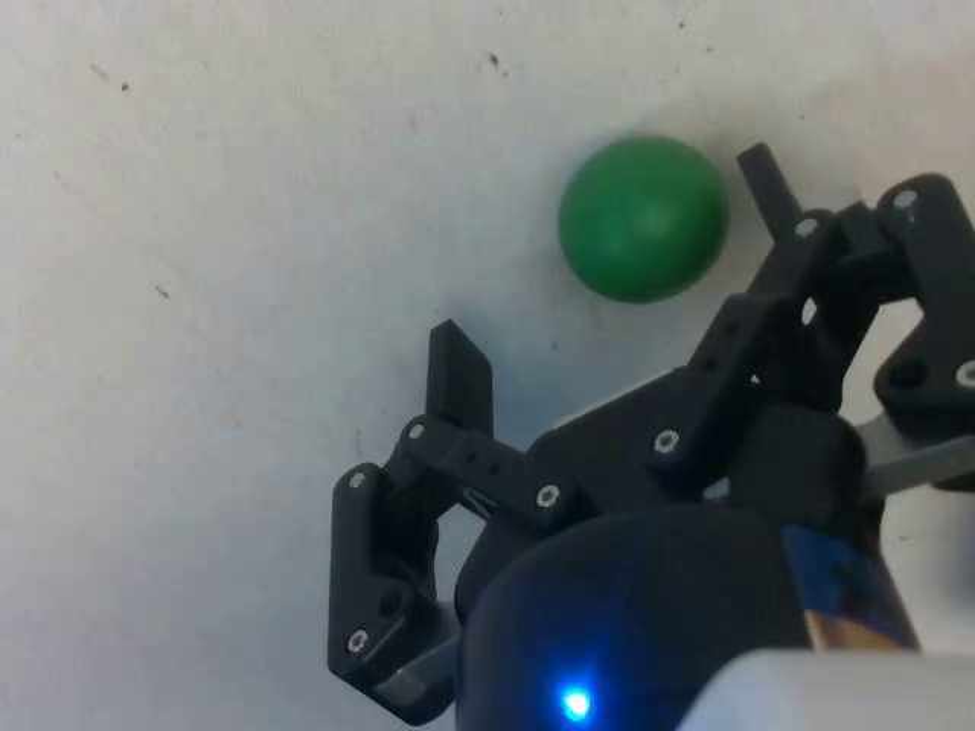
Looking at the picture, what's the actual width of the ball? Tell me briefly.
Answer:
Around 4.2 cm across.
